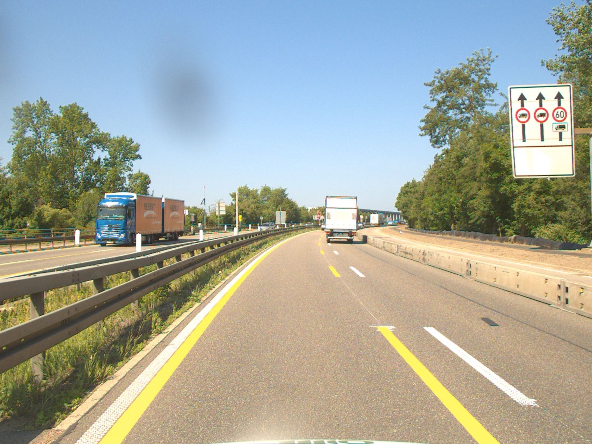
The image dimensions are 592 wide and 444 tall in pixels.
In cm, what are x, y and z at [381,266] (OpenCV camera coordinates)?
(312, 155, 2180)

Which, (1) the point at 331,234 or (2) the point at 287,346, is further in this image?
(1) the point at 331,234

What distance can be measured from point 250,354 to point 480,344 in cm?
303

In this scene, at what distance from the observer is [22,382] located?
4.90 meters

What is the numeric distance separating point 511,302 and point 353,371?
6737mm

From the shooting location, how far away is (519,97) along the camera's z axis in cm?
2874

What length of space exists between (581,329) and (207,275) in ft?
32.3

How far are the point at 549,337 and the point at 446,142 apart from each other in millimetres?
49969

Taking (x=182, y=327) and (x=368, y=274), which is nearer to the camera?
(x=182, y=327)

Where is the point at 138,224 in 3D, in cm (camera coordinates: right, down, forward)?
(-1296, 18, 4923)

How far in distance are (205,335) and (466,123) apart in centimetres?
4975

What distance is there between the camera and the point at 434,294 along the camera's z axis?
13.3 meters

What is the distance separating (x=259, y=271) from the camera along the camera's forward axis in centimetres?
1958

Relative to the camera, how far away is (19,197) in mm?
53715

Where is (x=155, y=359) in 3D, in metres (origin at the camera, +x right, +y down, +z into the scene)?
(-1.60, 1.49, 6.80)

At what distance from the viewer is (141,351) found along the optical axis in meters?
7.16

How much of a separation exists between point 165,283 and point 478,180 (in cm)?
4432

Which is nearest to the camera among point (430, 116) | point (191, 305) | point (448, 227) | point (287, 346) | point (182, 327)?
point (287, 346)

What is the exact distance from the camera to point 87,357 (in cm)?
633

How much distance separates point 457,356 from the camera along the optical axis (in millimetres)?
7084

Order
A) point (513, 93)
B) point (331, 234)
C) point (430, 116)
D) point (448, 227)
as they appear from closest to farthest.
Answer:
point (513, 93), point (331, 234), point (430, 116), point (448, 227)

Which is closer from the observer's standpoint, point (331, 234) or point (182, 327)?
point (182, 327)

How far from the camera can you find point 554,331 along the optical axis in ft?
29.6
